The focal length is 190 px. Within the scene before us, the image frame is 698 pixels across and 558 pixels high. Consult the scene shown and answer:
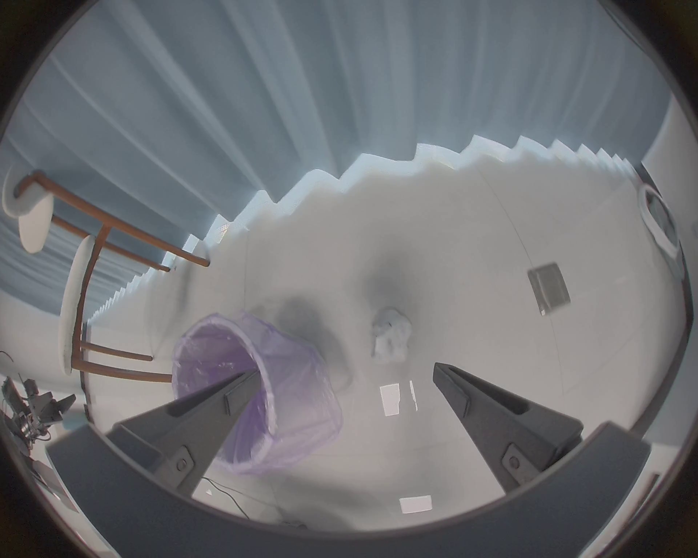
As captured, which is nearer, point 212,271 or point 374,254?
point 374,254

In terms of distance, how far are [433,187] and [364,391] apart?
570 millimetres

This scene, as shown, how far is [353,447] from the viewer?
0.341 metres

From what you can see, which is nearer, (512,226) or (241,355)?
(241,355)

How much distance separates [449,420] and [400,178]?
0.649 meters

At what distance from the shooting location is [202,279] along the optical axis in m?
0.607

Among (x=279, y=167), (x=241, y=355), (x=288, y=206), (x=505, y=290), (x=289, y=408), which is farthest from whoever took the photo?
(x=288, y=206)

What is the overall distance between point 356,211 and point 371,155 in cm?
24.2

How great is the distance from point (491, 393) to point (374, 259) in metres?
0.424

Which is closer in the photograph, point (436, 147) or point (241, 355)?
point (241, 355)

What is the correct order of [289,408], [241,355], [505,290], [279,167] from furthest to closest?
[279,167]
[505,290]
[241,355]
[289,408]

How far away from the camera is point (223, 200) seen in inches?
20.65

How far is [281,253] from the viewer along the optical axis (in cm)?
54.6

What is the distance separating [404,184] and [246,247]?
21.73 inches

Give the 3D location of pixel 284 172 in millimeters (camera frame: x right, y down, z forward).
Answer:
(-197, -325, 513)

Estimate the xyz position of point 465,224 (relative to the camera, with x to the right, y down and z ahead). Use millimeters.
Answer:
(307, -141, 437)

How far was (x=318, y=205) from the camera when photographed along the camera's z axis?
0.569 m

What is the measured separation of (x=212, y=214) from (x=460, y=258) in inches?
33.61

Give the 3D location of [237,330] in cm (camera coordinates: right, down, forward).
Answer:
(-14.9, 7.0, 22.5)

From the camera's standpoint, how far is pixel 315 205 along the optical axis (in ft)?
1.876

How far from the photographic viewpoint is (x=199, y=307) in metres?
0.573

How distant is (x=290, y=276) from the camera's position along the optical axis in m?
0.514

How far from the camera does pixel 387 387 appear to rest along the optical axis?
372 millimetres
